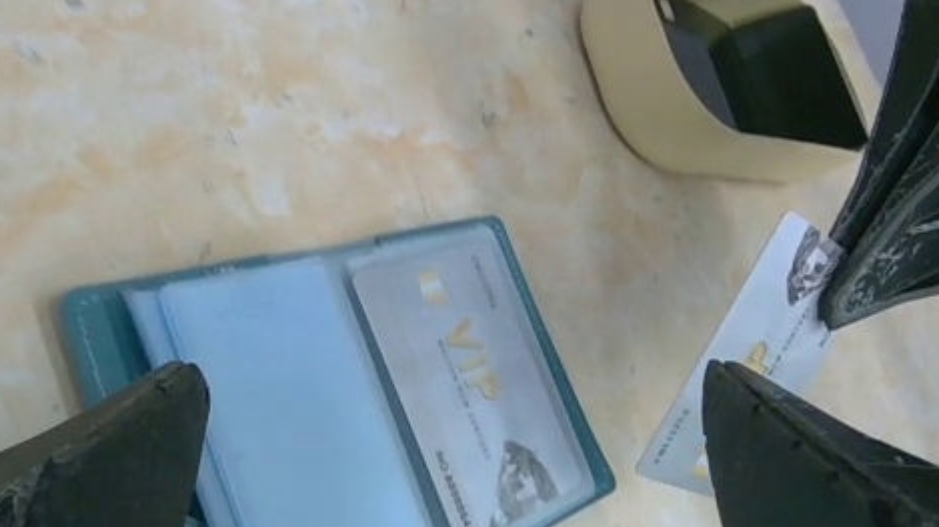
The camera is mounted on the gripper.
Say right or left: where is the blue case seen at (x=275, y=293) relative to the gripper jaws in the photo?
left

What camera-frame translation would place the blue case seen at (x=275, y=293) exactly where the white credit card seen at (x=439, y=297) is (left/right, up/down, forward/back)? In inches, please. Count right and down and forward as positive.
(1.7, 0.1, 1.5)

